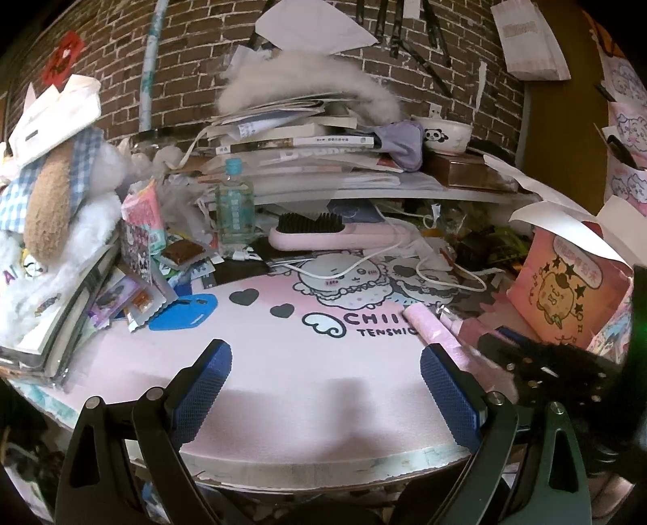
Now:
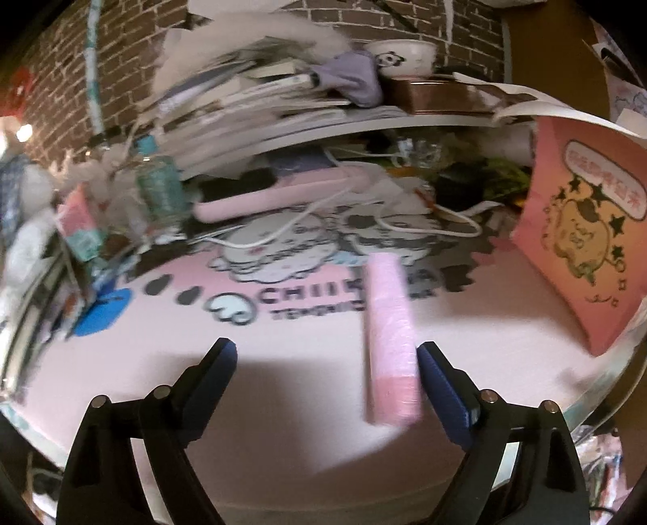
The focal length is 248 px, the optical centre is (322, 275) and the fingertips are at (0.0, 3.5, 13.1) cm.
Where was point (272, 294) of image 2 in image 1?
[354, 318]
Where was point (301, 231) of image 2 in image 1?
[363, 272]
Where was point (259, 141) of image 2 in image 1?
[330, 189]
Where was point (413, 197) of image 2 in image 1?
[440, 257]
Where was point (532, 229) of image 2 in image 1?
[523, 289]
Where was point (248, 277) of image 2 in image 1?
[332, 303]
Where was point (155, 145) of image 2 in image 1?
[240, 168]
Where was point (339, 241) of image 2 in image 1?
[391, 285]
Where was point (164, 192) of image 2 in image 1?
[236, 211]
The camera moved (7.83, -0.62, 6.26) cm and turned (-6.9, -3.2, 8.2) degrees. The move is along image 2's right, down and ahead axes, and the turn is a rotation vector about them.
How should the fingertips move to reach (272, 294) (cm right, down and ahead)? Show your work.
Same point in image 1: (354, 318)
Lens distortion: small
Without the rotation = (354, 318) rotated by (6.9, 3.2, -8.2) degrees = (371, 282)
Disparity in x = 371 − 272 = 99 px
Pixels from centre = 371 − 322 = 49 px
Depth = (focal length × move right − pixels from centre × move ahead) / disparity = (248 × 7.83 − 49 × 6.26) / 99 = (1941.84 − 306.74) / 99 = 1635.1 / 99 = 16.5 cm
Right of the camera = (x − centre x) × depth / focal length = (272 − 322) × 16.5 / 248 = -3.3 cm
Down from the camera = (y − centre y) × depth / focal length = (294 − 275) × 16.5 / 248 = 1.3 cm
From the fingertips = (right, down, depth) − fingertips = (-3.3, 1.3, 16.5) − (0.0, 3.5, 13.1) = (-3.3, -2.2, 3.4) cm
Between the fingers? no
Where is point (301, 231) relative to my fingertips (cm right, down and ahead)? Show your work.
Same point in image 1: (363, 272)
Lens distortion: small
Without the rotation = (363, 272) rotated by (6.9, 3.2, -8.2) degrees = (375, 235)
Disparity in x = 375 − 301 = 74 px
Pixels from centre = 375 − 322 = 53 px
Depth = (focal length × move right − pixels from centre × move ahead) / disparity = (248 × 7.83 − 53 × 6.26) / 74 = (1941.84 − 331.78) / 74 = 1610.06 / 74 = 21.8 cm
Right of the camera = (x − centre x) × depth / focal length = (301 − 322) × 21.8 / 248 = -1.8 cm
Down from the camera = (y − centre y) × depth / focal length = (231 − 275) × 21.8 / 248 = -3.9 cm
From the fingertips = (right, down, depth) − fingertips = (-1.8, -3.9, 21.8) − (0.0, 3.5, 13.1) = (-1.8, -7.4, 8.7) cm
Between the fingers? no
